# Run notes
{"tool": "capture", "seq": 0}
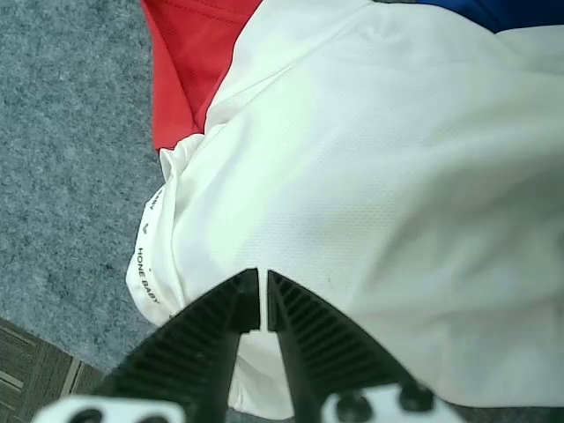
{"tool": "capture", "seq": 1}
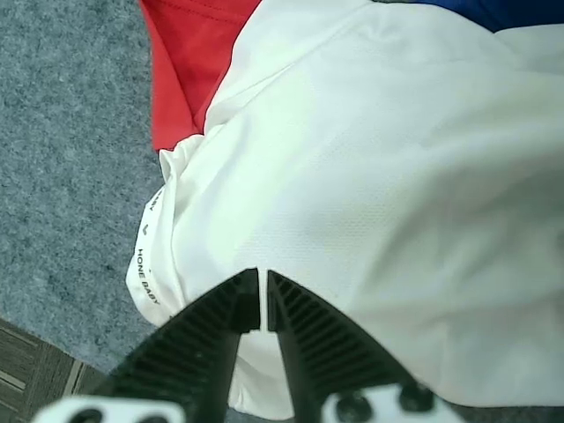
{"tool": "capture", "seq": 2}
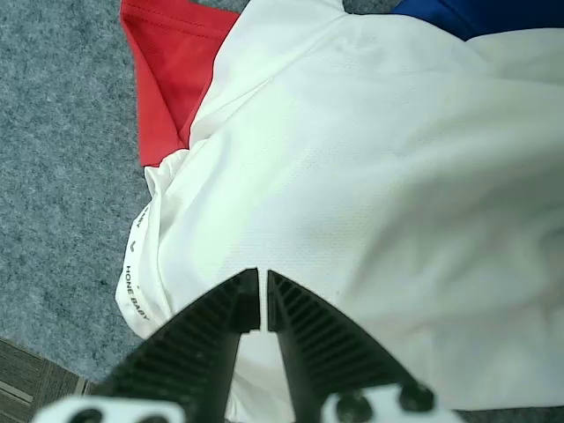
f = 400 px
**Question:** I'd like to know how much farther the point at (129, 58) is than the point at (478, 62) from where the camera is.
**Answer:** 0.086 m

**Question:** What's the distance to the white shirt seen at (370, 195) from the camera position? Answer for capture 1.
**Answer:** 0.145 m

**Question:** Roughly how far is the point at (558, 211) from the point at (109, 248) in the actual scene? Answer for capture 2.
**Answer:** 0.253 m

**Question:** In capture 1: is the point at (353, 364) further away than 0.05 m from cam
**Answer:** yes

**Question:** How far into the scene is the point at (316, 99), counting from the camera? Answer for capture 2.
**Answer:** 0.165 m

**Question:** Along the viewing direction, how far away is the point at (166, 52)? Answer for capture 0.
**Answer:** 0.224 m

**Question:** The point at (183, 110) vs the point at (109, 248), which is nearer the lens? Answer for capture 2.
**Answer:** the point at (183, 110)

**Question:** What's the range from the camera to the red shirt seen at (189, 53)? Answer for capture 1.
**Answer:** 0.227 m

